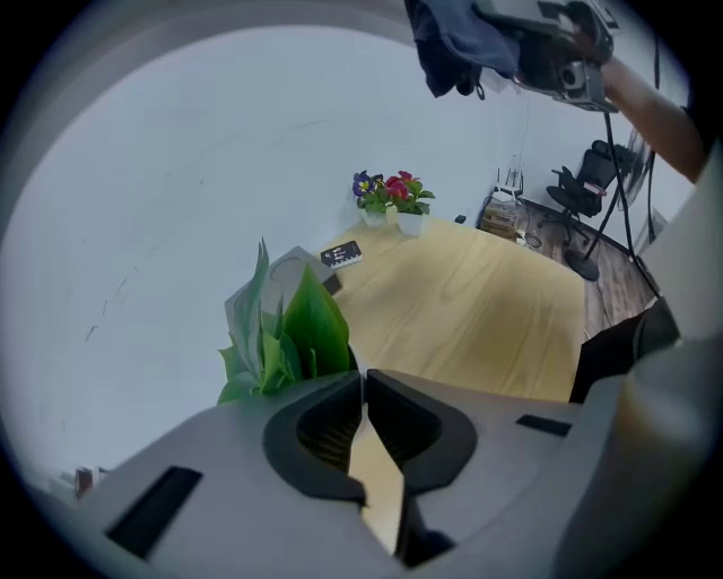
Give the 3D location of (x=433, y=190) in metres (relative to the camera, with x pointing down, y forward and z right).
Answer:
(-0.489, 0.728, 0.350)

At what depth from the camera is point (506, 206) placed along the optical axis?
121.5 centimetres

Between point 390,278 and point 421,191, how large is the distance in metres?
0.217

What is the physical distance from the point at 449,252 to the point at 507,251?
0.500ft

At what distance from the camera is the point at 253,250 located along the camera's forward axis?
1.206 ft

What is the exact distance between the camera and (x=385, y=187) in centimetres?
38.0

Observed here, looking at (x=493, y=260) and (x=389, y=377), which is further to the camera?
(x=493, y=260)

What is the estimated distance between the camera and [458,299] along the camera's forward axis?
298 millimetres

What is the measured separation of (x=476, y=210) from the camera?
1.241 metres

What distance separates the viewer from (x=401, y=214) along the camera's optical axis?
405mm

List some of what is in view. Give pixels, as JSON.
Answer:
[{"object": "leaves", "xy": [290, 330]}]

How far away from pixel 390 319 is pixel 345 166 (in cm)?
42.2

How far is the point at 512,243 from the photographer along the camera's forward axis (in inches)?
13.58

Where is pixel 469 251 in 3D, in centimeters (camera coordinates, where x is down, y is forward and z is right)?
(-9.3, 36.4, 25.9)

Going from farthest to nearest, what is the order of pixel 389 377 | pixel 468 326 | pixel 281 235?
1. pixel 281 235
2. pixel 468 326
3. pixel 389 377

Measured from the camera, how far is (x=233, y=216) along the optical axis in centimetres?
29.6

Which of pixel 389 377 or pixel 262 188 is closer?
pixel 389 377

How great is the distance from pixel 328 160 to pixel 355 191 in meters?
0.112
